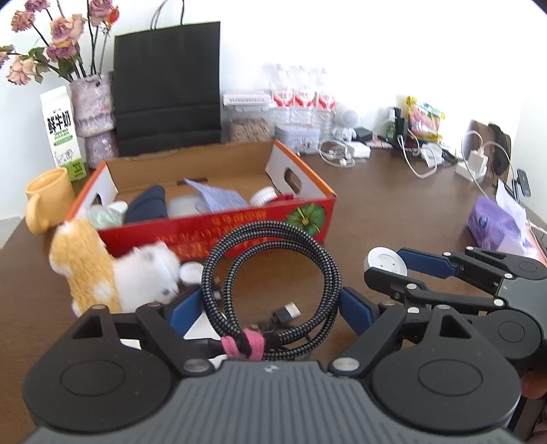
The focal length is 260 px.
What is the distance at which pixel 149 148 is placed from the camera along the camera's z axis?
21.30 inches

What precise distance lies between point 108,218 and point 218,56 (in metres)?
0.412

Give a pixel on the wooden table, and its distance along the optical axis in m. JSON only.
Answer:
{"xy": [392, 212], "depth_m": 0.415}

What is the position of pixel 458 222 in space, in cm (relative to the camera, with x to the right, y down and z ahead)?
(36.6, -1.1, 40.5)

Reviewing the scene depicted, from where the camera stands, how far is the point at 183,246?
269mm

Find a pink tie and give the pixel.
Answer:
(256, 345)

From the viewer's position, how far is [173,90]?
1.575 feet

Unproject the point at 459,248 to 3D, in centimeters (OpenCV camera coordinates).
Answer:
(30.9, 3.4, 33.9)

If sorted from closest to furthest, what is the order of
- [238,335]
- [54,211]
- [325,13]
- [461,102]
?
1. [238,335]
2. [54,211]
3. [325,13]
4. [461,102]

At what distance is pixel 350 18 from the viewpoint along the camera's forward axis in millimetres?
528

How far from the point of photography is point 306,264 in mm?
303

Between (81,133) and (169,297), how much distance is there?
510 mm

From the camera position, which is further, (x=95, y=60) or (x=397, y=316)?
(x=95, y=60)

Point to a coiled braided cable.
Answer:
(269,273)

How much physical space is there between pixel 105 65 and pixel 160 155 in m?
0.371

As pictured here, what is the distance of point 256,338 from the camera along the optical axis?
0.367 feet

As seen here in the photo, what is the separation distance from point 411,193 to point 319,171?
0.208 meters

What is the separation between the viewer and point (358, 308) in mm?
116

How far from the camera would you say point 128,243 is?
0.242m

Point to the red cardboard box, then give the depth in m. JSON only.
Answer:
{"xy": [218, 222], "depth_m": 0.264}

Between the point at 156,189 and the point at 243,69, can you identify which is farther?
the point at 243,69
